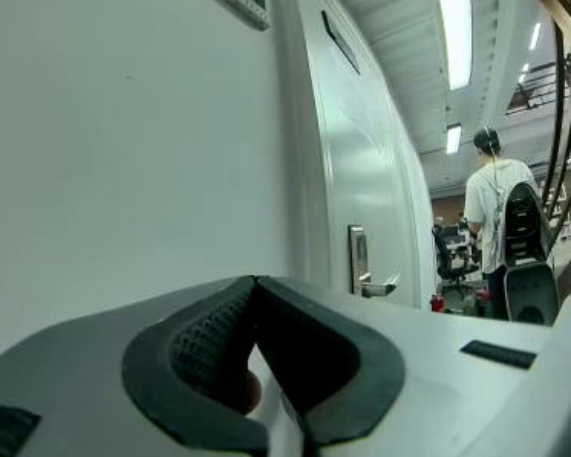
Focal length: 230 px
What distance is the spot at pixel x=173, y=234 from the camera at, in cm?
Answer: approximately 16.6 centimetres
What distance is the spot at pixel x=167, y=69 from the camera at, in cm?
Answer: approximately 15.3 centimetres
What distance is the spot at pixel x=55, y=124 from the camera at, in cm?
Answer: approximately 9.1 centimetres
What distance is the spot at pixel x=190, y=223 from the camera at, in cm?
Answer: approximately 17.9 centimetres
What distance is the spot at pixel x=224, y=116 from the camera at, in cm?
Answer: approximately 21.0 centimetres
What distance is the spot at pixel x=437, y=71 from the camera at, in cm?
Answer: approximately 193.9 centimetres
